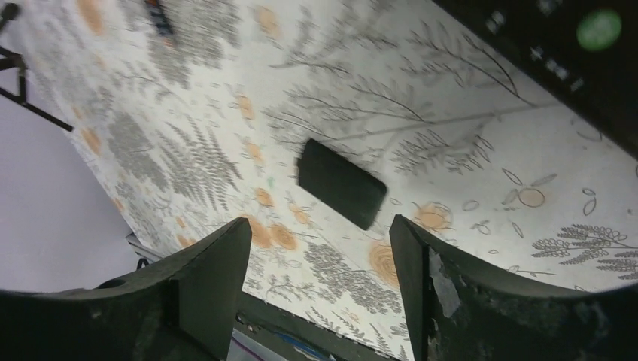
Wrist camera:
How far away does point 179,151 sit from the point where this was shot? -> approximately 314 mm
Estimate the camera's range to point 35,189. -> approximately 618 mm
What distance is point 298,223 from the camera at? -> approximately 251 mm
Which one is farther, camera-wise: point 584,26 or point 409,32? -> point 409,32
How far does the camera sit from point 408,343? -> approximately 246 mm
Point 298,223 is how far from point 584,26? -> approximately 201 mm
